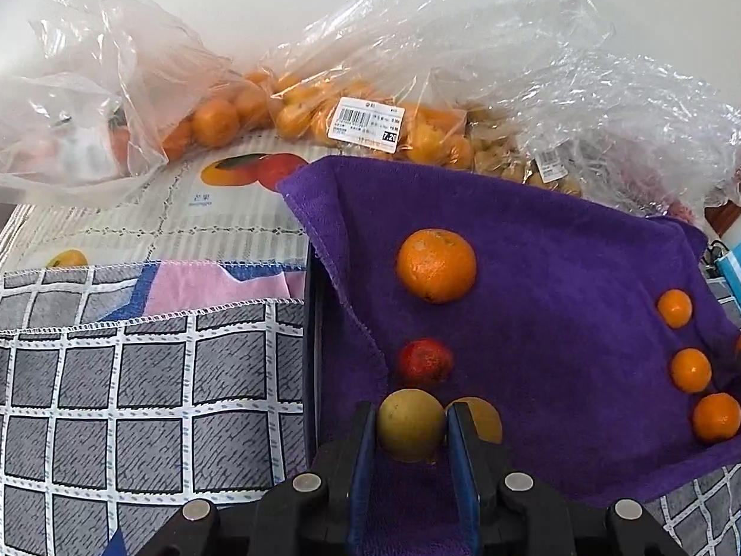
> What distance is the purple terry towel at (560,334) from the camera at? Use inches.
8.2 inches
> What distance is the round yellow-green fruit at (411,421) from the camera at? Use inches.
4.5 inches
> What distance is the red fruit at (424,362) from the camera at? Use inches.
6.2 inches
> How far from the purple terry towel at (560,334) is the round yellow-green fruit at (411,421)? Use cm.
13.4 centimeters
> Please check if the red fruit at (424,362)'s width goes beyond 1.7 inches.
no
